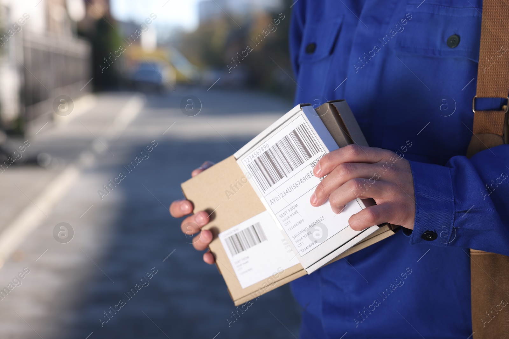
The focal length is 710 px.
Need depth of the brown cardboard box @ 252,204 from the camera. A rough figure will do. Answer: Roughly 94 cm
Say the depth of the cardboard parcel @ 280,204. A rough figure will do. Answer: Roughly 90 cm
Tell me the distance from the viewpoint to the shirt cuff. A rough figure will do. Answer: Roughly 82 cm
Let me know the depth of the white shipping label @ 295,185. A rough figure will do. Answer: Roughly 89 cm
depth of pixel 413,212
A rough figure will do. Answer: Roughly 82 cm
